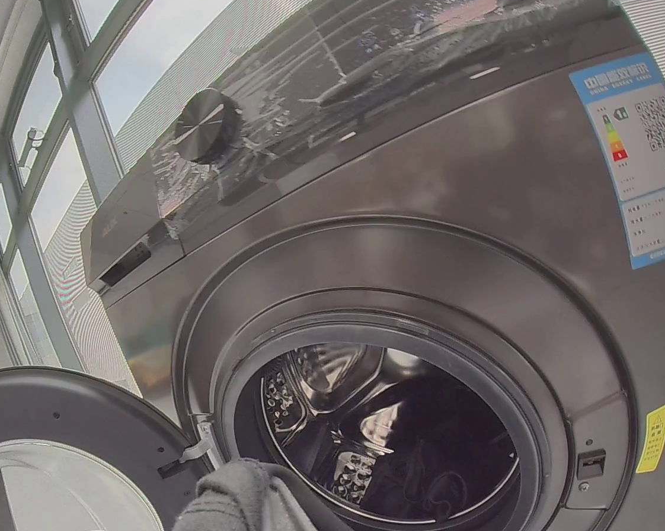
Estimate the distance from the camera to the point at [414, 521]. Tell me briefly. 32 cm.
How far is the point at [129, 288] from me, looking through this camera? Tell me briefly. About 31 cm from the camera.
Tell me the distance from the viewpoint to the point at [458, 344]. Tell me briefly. That's 20 cm.
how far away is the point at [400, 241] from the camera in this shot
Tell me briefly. It's 20 cm away.
